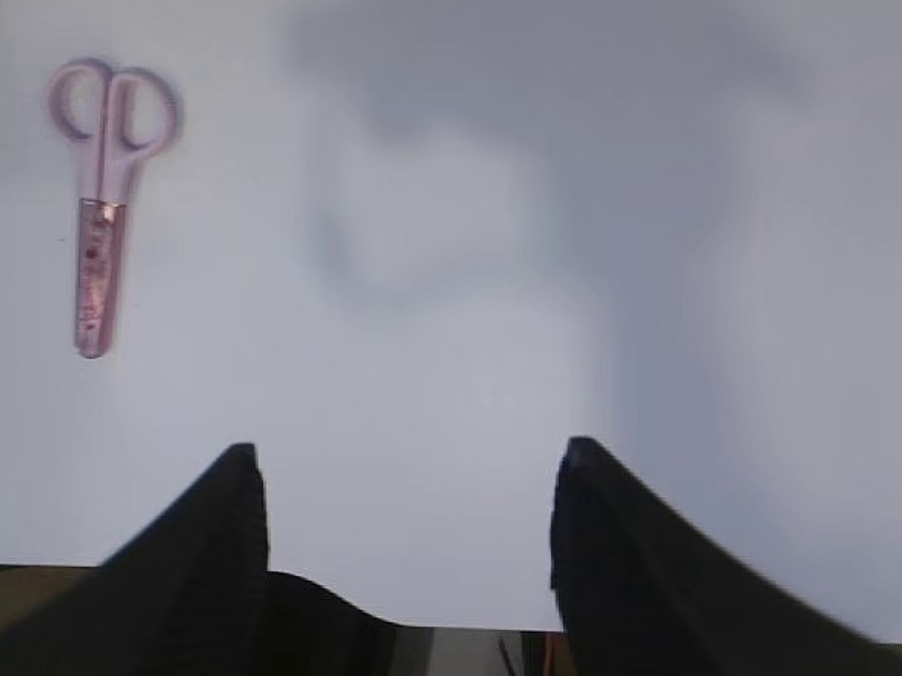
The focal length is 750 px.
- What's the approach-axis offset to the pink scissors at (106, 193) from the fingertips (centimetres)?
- Along the gripper's pointing direction, the pink scissors at (106, 193) lies ahead of the fingertips by 20.5 cm.
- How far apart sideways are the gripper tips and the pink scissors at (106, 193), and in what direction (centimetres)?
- Measured left/right from the fingertips, the pink scissors at (106, 193) sits 11.8 cm to the left.
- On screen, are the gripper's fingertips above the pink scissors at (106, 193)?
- No.
